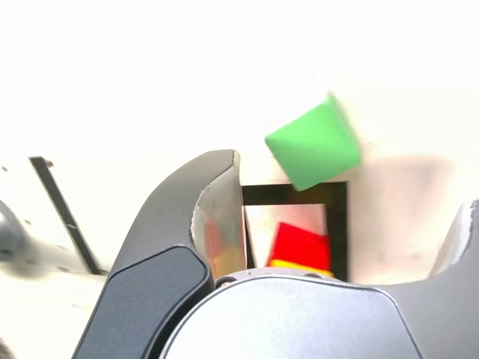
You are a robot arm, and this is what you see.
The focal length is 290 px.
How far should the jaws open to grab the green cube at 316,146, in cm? 4.3
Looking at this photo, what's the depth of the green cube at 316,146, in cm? 16.1
